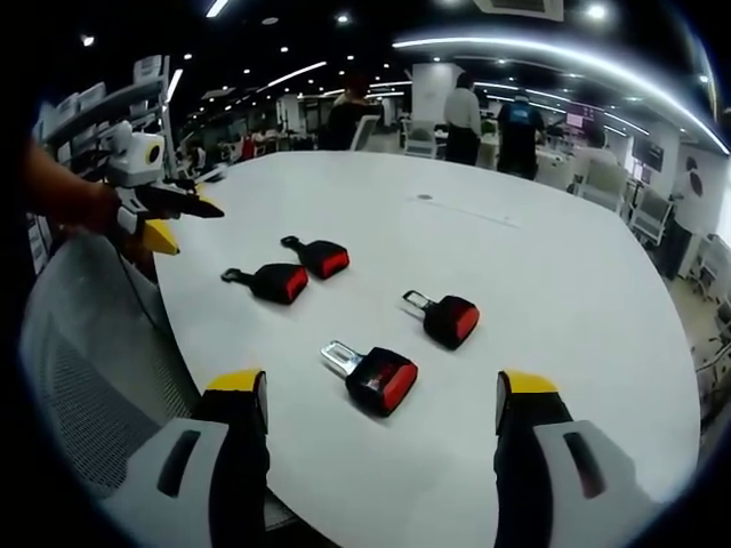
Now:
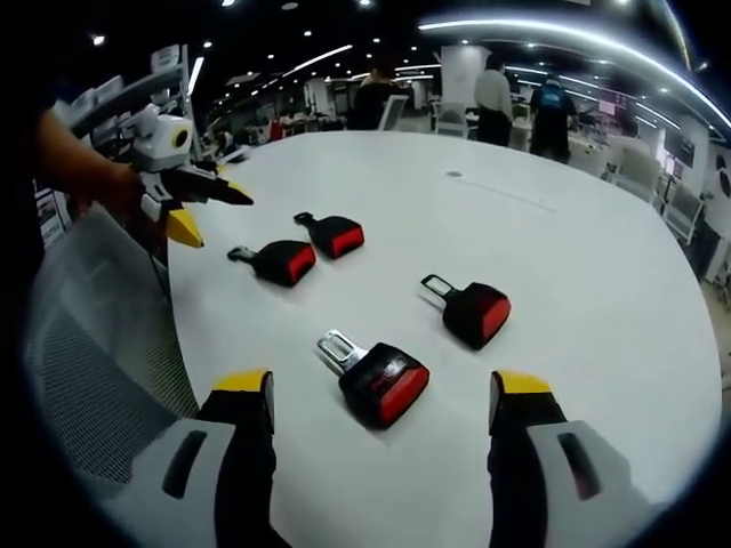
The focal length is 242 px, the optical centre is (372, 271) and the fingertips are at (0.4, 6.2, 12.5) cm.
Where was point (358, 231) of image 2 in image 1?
[344, 254]
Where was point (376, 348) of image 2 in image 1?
[373, 352]
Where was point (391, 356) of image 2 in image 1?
[387, 357]
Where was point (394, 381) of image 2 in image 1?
[391, 377]
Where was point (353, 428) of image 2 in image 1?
[358, 418]
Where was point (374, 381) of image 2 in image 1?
[376, 378]
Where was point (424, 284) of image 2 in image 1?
[405, 299]
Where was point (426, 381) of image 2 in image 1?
[416, 376]
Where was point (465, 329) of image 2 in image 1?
[442, 333]
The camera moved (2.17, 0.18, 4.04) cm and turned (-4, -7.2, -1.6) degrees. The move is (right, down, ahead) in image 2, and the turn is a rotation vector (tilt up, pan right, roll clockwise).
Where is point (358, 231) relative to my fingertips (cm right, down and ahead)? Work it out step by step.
Match in image 1: (344, 254)
Lens distortion: small
With the camera's turn undone = (344, 254) rotated by (4, 7.2, 1.6) degrees = (375, 237)
Shift in x = 375 - 358 = 17 px
Pixels from centre = 375 - 372 = 3 px
Depth = (focal length × move right - pixels from centre × move ahead) / shift = (242 × 2.17 - 3 × 4.04) / 17 = (525.14 - 12.12) / 17 = 513.02 / 17 = 30.2 cm
Right of the camera = (x - centre x) × depth / focal length = (358 - 372) × 30.2 / 242 = -1.7 cm
Down from the camera = (y - centre y) × depth / focal length = (231 - 271) × 30.2 / 242 = -5.0 cm
Offset = (right, down, depth) - fingertips = (-1.7, -5.0, 30.2) - (0.4, 6.2, 12.5) = (-2.1, -11.2, 17.7) cm
Would the fingertips close on that exact spot? no
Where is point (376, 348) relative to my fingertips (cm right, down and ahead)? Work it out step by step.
Match in image 1: (373, 352)
Lens distortion: small
With the camera's turn undone = (373, 352) rotated by (4, 7.2, 1.6) degrees = (401, 335)
Shift in x = 401 - 376 = 25 px
Pixels from centre = 401 - 372 = 29 px
Depth = (focal length × move right - pixels from centre × move ahead) / shift = (242 × 2.17 - 29 × 4.04) / 25 = (525.14 - 117.16) / 25 = 407.98 / 25 = 16.3 cm
Right of the camera ≈ 0.3 cm
Down from the camera ≈ 5.4 cm
Offset = (right, down, depth) - fingertips = (0.3, 5.4, 16.3) - (0.4, 6.2, 12.5) = (-0.1, -0.8, 3.8) cm
Would the fingertips close on that exact spot? no
